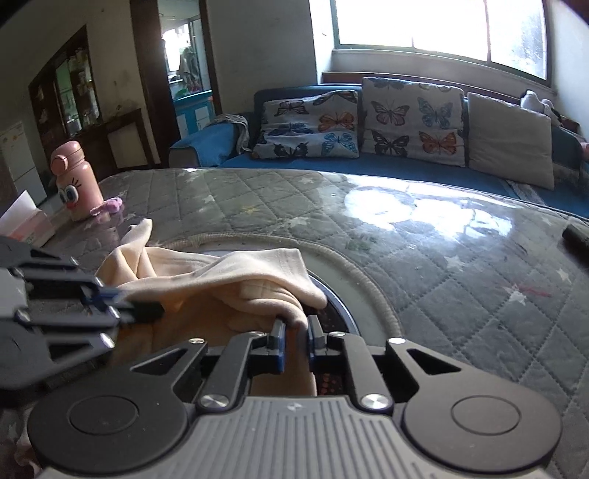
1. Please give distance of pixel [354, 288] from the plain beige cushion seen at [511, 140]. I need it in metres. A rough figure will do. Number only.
1.6
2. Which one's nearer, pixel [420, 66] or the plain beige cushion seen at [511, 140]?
plain beige cushion seen at [511, 140]
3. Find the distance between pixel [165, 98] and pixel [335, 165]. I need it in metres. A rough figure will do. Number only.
2.0
